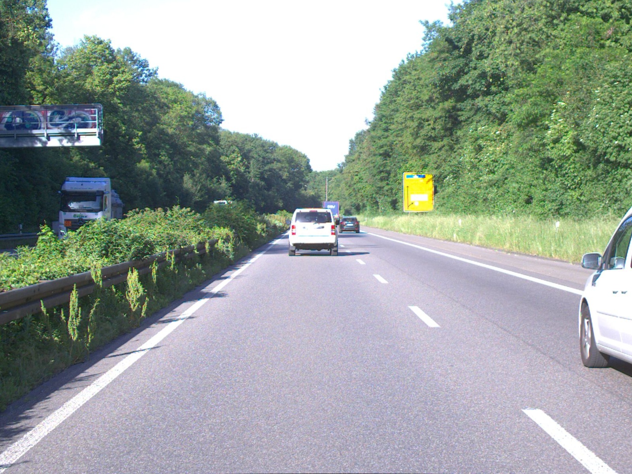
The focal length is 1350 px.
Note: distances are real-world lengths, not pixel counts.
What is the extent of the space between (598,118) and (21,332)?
133 ft

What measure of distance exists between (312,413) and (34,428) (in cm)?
212

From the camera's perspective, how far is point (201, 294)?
25041 mm

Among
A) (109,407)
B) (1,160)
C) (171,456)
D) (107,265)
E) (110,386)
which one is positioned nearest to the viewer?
(171,456)

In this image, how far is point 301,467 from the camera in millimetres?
8265

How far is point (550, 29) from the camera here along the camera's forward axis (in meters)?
68.4

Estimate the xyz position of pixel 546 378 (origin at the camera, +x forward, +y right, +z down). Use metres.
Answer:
(12.58, 2.14, 1.31)

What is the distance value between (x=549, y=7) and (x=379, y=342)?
56.4 meters

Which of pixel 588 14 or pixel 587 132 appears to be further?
pixel 588 14

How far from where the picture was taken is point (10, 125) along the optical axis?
2691 inches

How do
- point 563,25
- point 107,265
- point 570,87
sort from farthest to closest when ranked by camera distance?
point 563,25, point 570,87, point 107,265

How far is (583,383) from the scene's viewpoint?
1218cm

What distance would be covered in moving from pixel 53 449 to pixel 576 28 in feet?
201

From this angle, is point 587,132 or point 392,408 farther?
point 587,132

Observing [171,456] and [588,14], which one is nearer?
[171,456]

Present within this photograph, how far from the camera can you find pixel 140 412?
33.7ft

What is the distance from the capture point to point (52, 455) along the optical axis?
8488 millimetres

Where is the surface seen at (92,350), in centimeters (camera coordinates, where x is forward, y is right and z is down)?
(1387, -229, 116)

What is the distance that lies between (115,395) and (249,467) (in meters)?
3.27

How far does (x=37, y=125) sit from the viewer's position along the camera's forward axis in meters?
68.3

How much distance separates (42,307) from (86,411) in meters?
3.75

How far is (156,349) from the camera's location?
1500 centimetres

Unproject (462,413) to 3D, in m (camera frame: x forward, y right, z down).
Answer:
(10.35, 1.12, 1.34)
